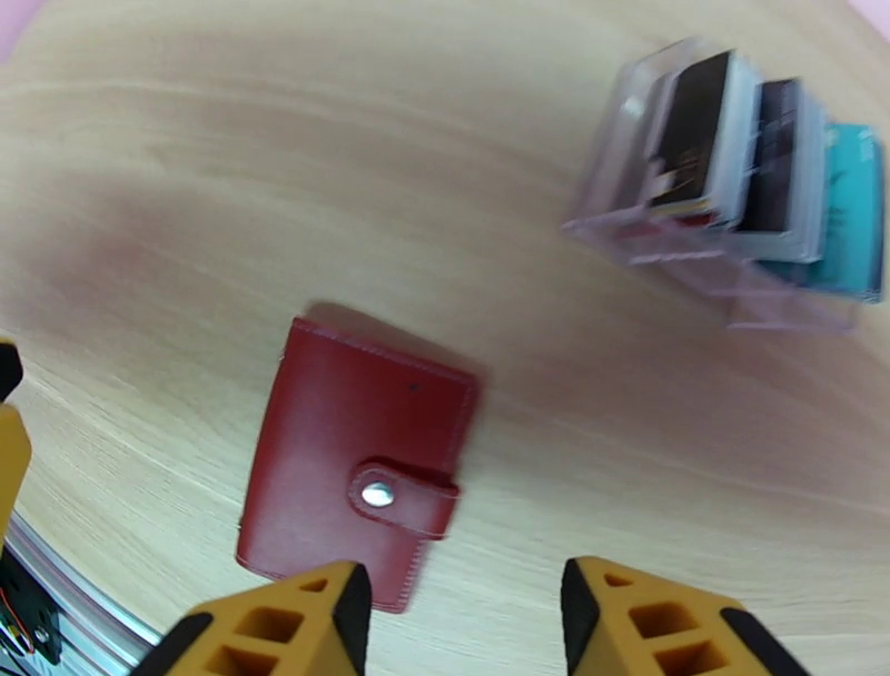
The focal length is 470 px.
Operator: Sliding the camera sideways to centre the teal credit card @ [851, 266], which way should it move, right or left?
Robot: right
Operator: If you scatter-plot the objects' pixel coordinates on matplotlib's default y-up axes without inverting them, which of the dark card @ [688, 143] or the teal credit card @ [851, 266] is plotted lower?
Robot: the dark card
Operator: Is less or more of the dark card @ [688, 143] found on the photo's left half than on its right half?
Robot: less
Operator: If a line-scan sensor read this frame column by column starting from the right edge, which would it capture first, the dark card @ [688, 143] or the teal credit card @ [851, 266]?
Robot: the teal credit card
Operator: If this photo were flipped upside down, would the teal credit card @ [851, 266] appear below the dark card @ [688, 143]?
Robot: no
